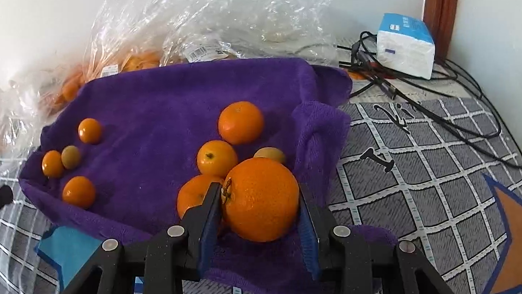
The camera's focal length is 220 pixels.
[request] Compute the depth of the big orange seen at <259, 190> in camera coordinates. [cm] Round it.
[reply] approximately 10 centimetres
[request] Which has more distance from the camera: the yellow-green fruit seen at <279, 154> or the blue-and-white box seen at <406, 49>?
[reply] the blue-and-white box
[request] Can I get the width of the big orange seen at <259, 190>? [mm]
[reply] approximately 35 millimetres
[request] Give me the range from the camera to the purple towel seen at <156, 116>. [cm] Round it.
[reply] approximately 24 centimetres
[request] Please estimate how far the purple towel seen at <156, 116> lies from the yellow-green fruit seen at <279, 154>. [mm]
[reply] approximately 159 millimetres
